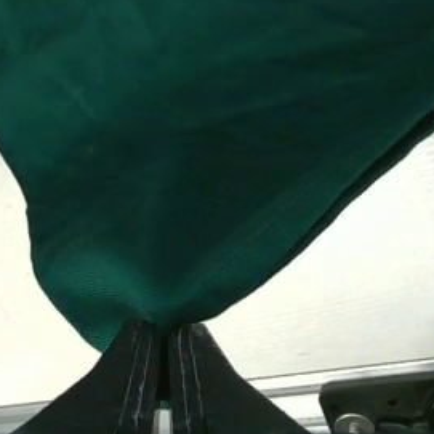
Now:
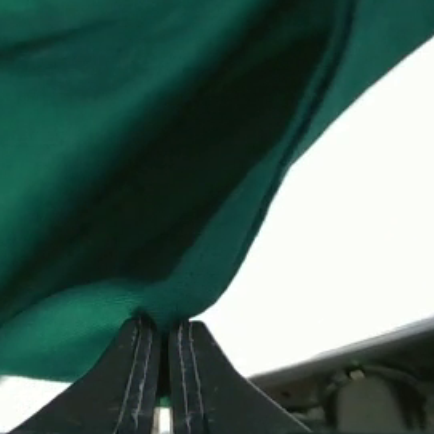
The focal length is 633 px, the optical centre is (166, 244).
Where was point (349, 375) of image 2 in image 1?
out of view
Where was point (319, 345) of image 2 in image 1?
out of view
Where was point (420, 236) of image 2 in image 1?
out of view
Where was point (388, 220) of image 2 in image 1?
out of view
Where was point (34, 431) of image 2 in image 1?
on the gripper
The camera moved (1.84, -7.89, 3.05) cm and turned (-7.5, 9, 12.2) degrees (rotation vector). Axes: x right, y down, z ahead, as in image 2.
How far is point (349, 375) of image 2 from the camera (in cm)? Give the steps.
Same point in image 1: out of view, so can't triangulate
Depth by eye: about 38.9 cm
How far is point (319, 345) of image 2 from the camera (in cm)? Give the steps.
Same point in image 1: out of view, so can't triangulate
Depth by eye: about 40.0 cm
